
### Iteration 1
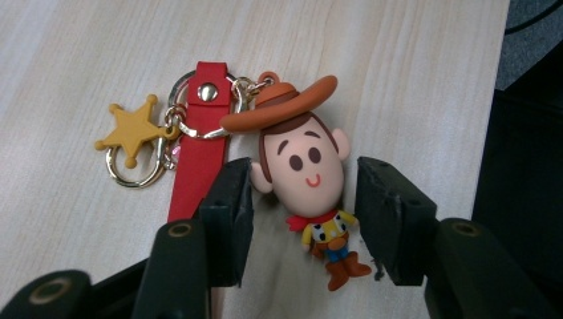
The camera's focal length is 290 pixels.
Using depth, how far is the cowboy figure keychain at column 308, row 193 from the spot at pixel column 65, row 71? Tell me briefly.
Best guess: 0.11 m.

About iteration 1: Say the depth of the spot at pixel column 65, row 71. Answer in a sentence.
I'd estimate 0.12 m.


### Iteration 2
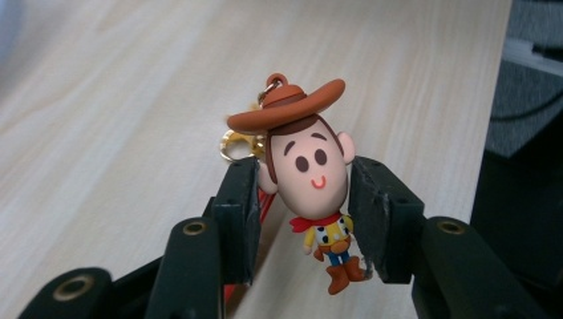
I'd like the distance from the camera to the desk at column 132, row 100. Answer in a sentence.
I'd estimate 0.17 m.

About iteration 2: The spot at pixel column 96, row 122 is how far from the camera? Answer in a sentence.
Its depth is about 0.17 m.

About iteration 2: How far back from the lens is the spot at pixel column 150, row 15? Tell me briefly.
0.20 m from the camera.

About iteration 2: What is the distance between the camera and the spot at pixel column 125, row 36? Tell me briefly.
Approximately 0.19 m.

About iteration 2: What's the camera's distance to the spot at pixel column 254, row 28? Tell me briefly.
0.19 m.

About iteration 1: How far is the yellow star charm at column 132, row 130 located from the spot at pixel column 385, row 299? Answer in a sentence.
That's roughly 0.11 m.

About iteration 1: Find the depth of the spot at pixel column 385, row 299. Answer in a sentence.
The camera is 0.10 m from the spot at pixel column 385, row 299.

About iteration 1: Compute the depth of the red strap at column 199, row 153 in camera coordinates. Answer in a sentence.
It's roughly 0.11 m from the lens.

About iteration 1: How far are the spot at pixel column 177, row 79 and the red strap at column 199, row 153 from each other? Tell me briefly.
Close to 0.04 m.

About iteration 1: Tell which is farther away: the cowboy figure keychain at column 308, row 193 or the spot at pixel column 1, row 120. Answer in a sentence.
The spot at pixel column 1, row 120 is deeper.

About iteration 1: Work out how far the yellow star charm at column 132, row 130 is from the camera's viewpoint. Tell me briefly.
Maybe 0.11 m.

